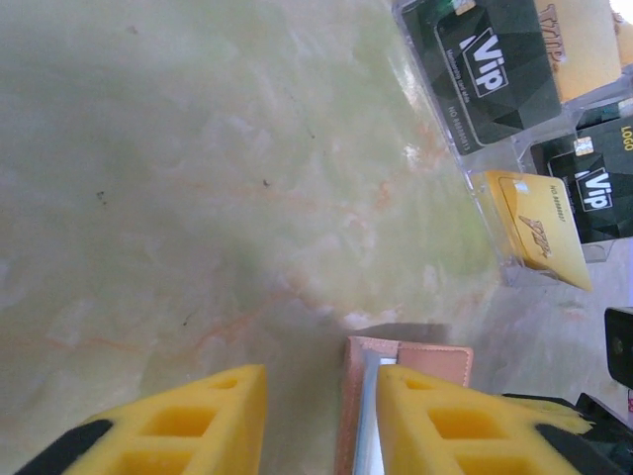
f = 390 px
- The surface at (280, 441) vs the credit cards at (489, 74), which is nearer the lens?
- the surface at (280, 441)
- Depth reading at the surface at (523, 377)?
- roughly 0.292 meters
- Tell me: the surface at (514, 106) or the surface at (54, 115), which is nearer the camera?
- the surface at (54, 115)
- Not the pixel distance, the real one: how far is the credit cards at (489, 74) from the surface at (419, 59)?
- roughly 0.036 meters
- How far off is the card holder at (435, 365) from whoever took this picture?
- roughly 0.188 meters
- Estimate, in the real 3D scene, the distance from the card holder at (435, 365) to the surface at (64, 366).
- roughly 0.155 meters
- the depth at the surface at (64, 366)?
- roughly 0.096 meters
